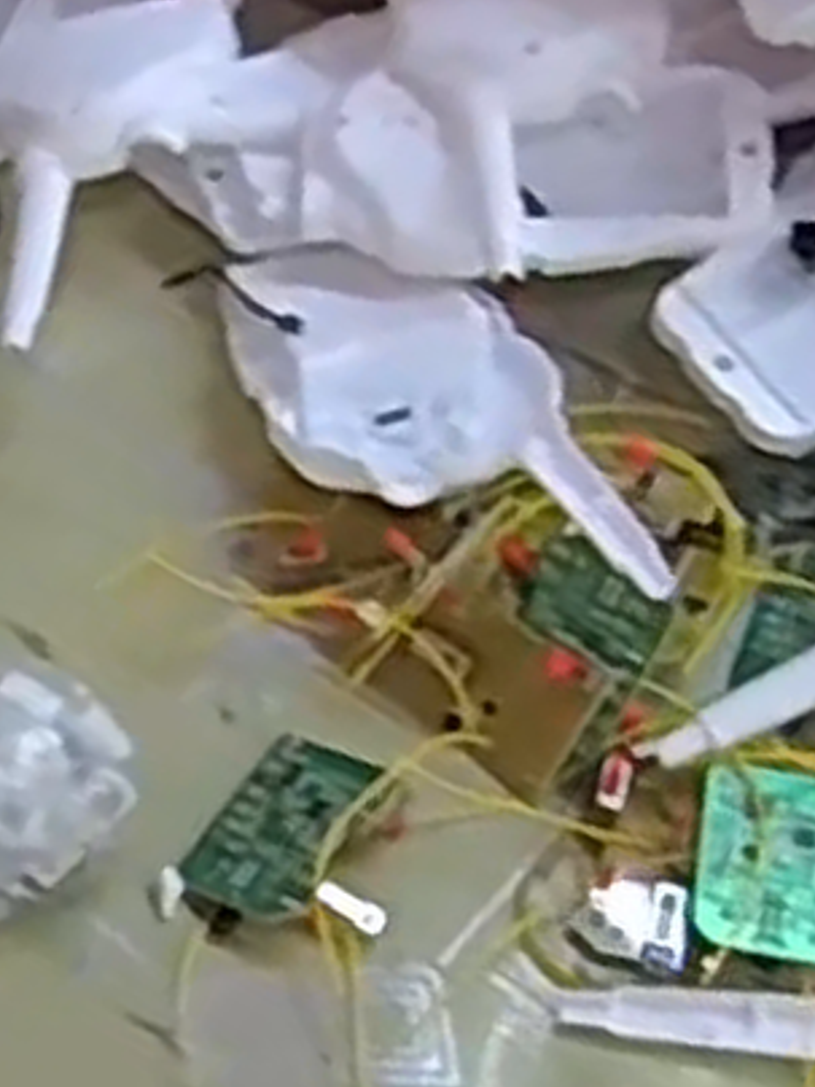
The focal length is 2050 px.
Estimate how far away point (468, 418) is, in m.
0.446
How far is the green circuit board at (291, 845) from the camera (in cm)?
42.7
